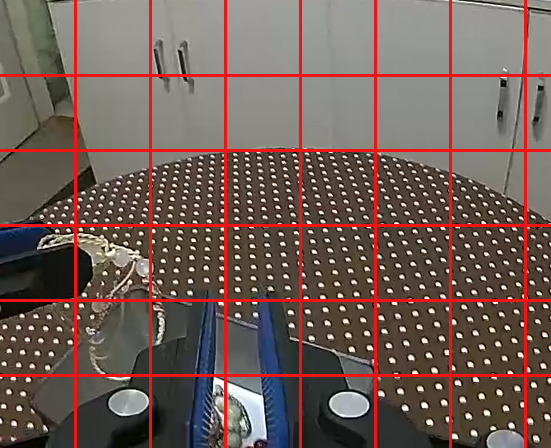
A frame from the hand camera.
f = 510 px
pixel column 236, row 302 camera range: 14.0 inches
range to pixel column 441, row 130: 37.6 inches
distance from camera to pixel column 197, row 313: 4.4 inches
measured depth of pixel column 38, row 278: 5.7 inches
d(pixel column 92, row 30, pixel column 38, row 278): 47.1 inches
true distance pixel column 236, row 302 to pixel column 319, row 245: 3.2 inches
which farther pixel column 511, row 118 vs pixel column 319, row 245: pixel column 511, row 118
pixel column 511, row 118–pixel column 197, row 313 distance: 36.1 inches
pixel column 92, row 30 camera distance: 45.7 inches
